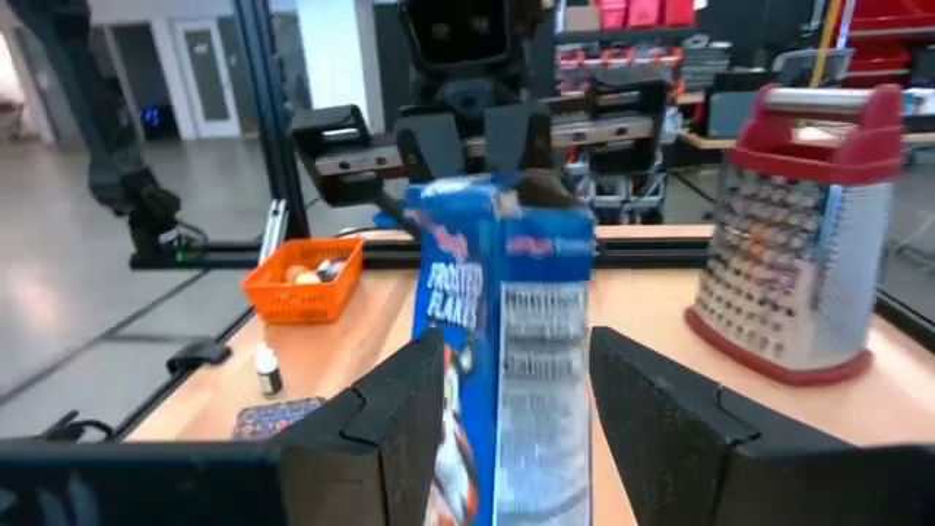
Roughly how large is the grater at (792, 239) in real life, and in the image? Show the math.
Actual size ≈ 24.8 cm
Edge pixels: (772, 376), (815, 90)
Size in the image = √((815 - 772)² + (376 - 90)²) = 289 px
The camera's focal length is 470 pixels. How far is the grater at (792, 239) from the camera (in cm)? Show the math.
Distance = focal length × actual size / size in the image = 470 × 24.8 / 289 = 40.3 cm
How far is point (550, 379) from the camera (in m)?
0.125
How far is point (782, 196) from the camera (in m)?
0.399
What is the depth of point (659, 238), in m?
0.708
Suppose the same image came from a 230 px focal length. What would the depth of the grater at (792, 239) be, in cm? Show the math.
Distance = focal length × actual size / size in the image = 230 × 24.8 / 289 = 19.7 cm
